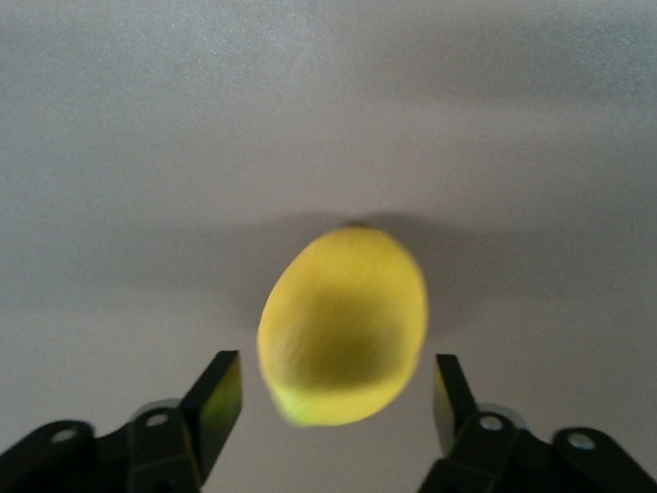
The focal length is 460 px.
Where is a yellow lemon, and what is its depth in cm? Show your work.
Location: (345, 325)
Opposite edges: (342, 228), (342, 424)
Span in the image = 424 - 228 = 196 px
Physical span ≈ 8.4 cm
Depth = focal length * physical span / span in the image = 460 * 8.4 / 196 = 19.7 cm
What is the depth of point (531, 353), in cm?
25.1
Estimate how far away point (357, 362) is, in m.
0.18
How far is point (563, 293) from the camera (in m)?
0.24
